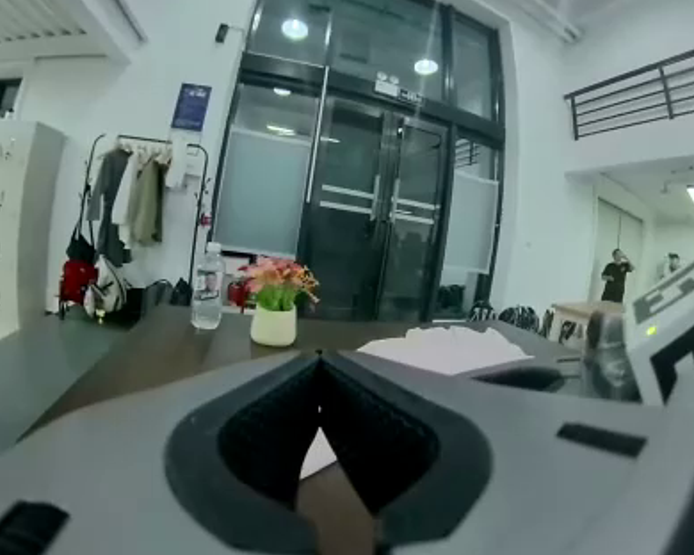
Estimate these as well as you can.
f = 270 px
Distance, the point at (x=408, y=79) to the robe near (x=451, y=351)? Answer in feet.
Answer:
10.8 ft
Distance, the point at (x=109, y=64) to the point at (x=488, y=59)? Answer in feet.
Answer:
16.0 ft
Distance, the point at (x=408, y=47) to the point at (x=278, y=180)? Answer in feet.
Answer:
8.0 ft
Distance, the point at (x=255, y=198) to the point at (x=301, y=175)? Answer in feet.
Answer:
1.7 ft
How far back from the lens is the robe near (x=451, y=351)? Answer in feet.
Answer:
2.2 ft
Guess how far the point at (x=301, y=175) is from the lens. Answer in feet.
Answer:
8.4 ft
